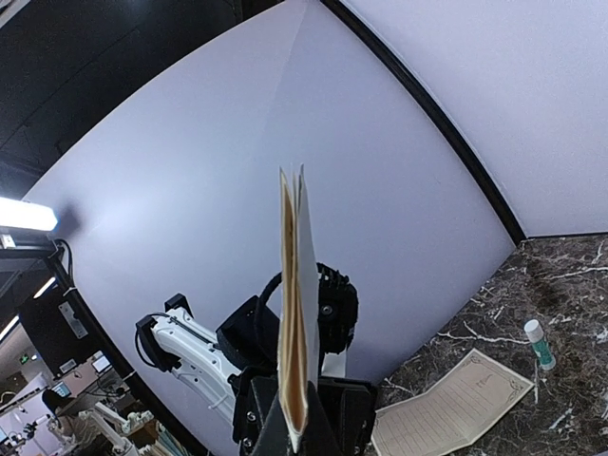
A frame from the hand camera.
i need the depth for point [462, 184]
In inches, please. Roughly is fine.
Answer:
Roughly 30 inches from the viewpoint.
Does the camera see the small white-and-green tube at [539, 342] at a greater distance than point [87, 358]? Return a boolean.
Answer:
false
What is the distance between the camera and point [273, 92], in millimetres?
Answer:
I'd say 748 millimetres.
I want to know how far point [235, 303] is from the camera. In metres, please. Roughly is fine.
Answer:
Roughly 0.70 metres from the viewpoint.
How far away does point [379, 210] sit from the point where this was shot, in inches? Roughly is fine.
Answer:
I'd say 29 inches.
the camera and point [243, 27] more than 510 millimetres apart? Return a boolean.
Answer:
true
